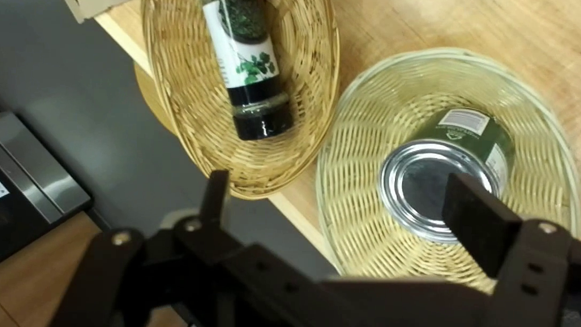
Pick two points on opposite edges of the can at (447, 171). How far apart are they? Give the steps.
Actual size ≈ 9.8 cm
Edge pixels: (399, 223), (496, 120)
Apparent size = sqrt((496 - 399)^2 + (223 - 120)^2) = 141 px
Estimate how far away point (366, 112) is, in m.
0.289
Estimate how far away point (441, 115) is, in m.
0.268
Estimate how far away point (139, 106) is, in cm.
193.2
